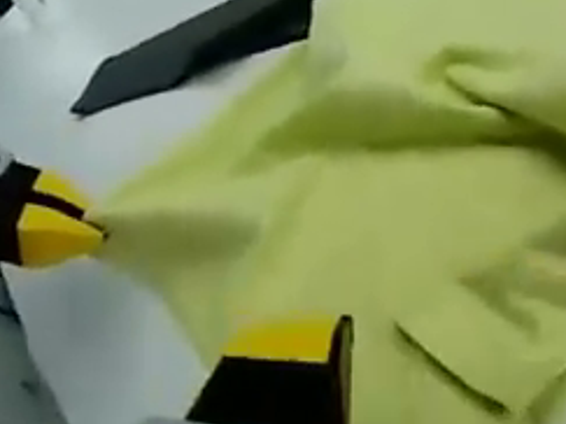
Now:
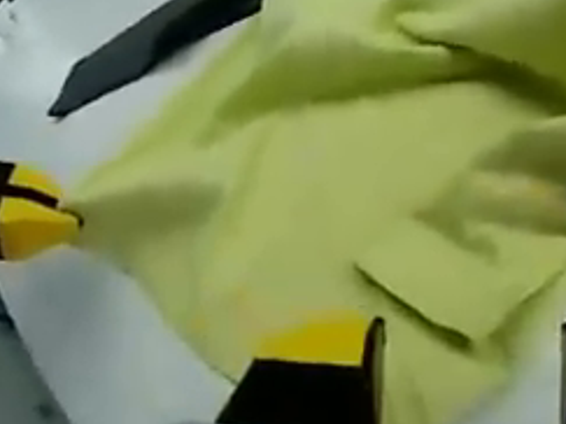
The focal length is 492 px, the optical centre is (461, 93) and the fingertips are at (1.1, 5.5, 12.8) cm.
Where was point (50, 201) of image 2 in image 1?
[75, 212]
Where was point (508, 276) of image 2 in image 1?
[547, 350]
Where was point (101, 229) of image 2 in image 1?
[126, 245]
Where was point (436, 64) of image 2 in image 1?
[488, 125]
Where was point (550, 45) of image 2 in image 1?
out of view
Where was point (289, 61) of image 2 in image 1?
[339, 103]
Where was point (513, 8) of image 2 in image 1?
out of view
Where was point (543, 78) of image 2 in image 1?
out of view
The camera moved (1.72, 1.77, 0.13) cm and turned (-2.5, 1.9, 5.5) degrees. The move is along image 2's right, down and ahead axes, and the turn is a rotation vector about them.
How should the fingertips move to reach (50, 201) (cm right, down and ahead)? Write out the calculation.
In image 1: (75, 212)
Lens distortion: too large to triangulate
Estimated depth ≈ 18.4 cm
Right of the camera ≈ -21.4 cm
Down from the camera ≈ 5.6 cm
Offset = (right, down, depth) - fingertips = (-21.4, 5.6, 18.4) - (1.1, 5.5, 12.8) = (-22.5, 0.1, 5.6) cm
Between the fingers? no
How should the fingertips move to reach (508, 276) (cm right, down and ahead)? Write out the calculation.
In image 1: (547, 350)
Lens distortion: too large to triangulate
Estimated depth ≈ 15.2 cm
Right of the camera ≈ 1.5 cm
Down from the camera ≈ 6.0 cm
Offset = (right, down, depth) - fingertips = (1.5, 6.0, 15.2) - (1.1, 5.5, 12.8) = (0.4, 0.5, 2.4) cm
Between the fingers? no
